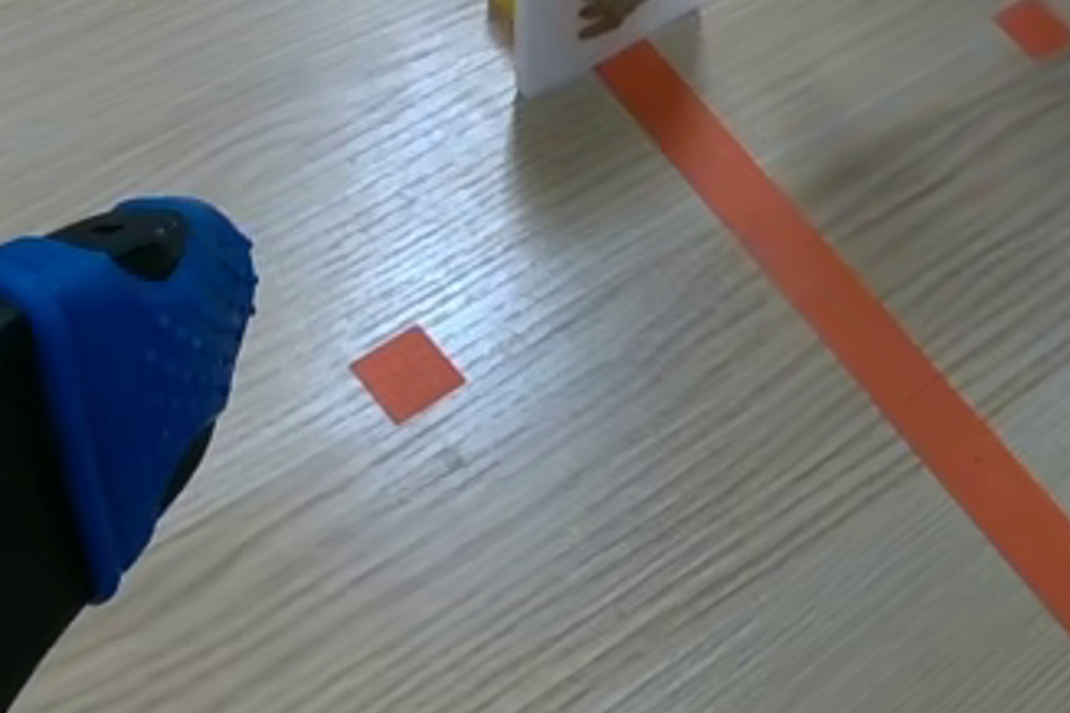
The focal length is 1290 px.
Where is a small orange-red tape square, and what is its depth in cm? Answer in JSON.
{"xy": [407, 371], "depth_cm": 30.8}
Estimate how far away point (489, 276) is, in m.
0.323
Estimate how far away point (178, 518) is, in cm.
28.4
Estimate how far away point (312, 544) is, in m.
0.285
